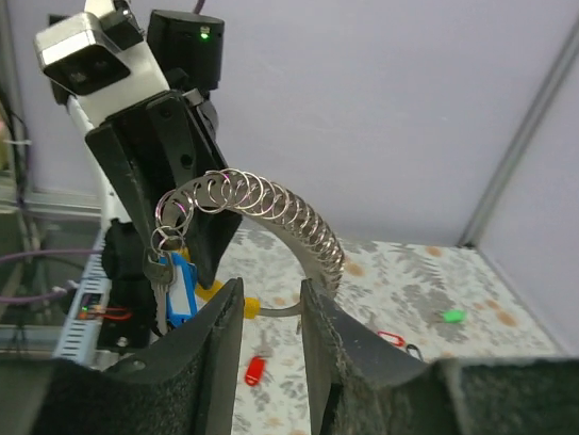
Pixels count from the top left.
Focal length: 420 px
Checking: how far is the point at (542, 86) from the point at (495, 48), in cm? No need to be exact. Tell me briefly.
Somewhere around 14 cm.
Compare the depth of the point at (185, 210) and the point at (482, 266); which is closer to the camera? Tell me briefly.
The point at (185, 210), it seems.
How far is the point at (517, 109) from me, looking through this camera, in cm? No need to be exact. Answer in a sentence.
It's 90 cm away.
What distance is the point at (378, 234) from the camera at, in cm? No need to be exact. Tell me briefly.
102 cm from the camera.
